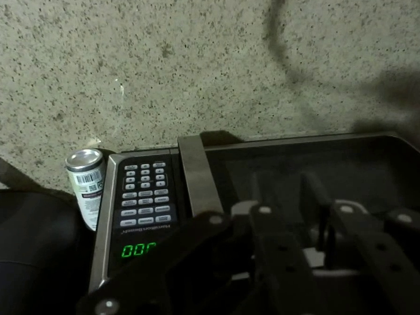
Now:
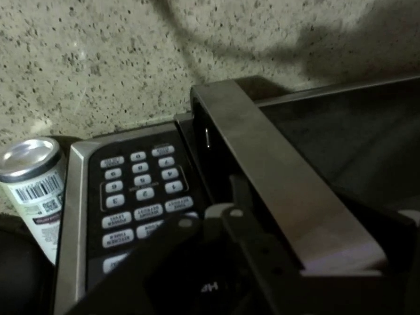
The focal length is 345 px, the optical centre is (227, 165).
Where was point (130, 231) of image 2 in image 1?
[135, 200]
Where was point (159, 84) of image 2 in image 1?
[164, 126]
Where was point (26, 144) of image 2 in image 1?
[84, 151]
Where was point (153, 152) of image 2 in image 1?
[154, 164]
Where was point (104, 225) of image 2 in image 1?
[123, 197]
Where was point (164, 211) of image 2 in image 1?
[153, 194]
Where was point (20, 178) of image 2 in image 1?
[80, 170]
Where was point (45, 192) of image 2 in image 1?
[91, 180]
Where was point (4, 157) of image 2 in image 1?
[72, 157]
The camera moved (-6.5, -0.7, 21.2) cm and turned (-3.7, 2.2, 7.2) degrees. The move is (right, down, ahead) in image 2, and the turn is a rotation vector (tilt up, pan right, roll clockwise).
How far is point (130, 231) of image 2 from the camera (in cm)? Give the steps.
Match in image 1: (135, 200)
Lens distortion: small
Corrected for the turn = (135, 200) rotated by (3.7, -2.2, -7.2) degrees = (125, 190)
Disparity in y = 190 - 231 = -41 px
Pixels from centre = 190 - 165 = 25 px
Depth = (focal length * move down - pixels from centre * move ahead) / disparity = (345 * (-0.7) - 25 * 21.2) / (-41) = (-241.5 - 530) / (-41) = -771.5 / (-41) = 18.8 cm
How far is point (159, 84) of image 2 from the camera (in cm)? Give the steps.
Match in image 1: (164, 126)
Lens distortion: small
Corrected for the turn = (164, 126) rotated by (3.7, -2.2, -7.2) degrees = (144, 112)
Disparity in y = 112 - 84 = 28 px
Pixels from centre = 112 - 165 = -53 px
Depth = (focal length * move down - pixels from centre * move ahead) / disparity = (345 * (-0.7) - (-53) * 21.2) / 28 = (-241.5 - (-1123.6)) / 28 = 882.1 / 28 = 31.5 cm
